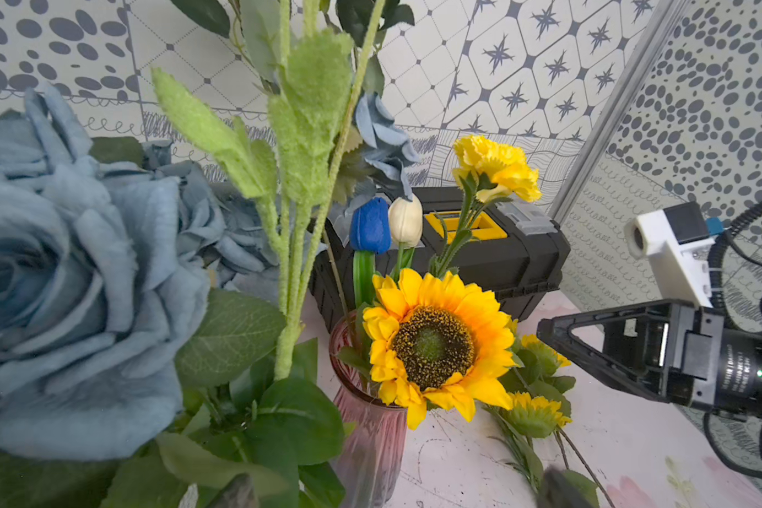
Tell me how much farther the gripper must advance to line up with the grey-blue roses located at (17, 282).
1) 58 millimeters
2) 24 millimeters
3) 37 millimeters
2
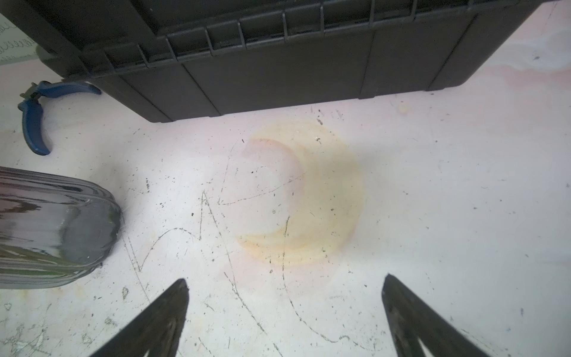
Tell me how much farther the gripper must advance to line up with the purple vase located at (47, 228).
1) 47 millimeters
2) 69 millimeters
2
